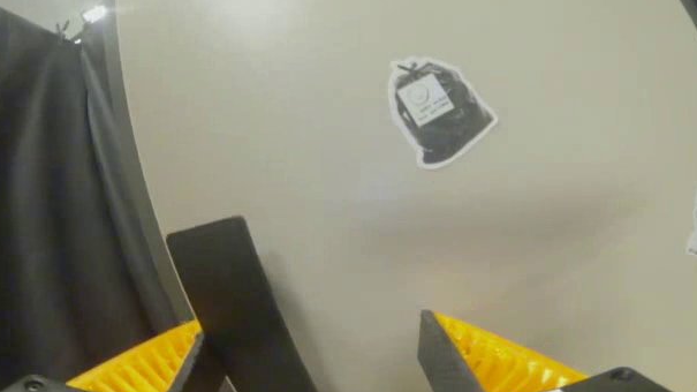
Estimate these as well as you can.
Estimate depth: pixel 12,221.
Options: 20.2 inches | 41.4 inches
20.2 inches
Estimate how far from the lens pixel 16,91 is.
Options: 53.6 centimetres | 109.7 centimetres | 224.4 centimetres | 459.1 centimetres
53.6 centimetres
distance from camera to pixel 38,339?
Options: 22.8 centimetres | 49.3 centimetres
49.3 centimetres
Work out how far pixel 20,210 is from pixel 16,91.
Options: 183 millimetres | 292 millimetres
292 millimetres
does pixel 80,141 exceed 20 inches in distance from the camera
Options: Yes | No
Yes
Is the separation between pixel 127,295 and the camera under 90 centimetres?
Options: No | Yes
Yes
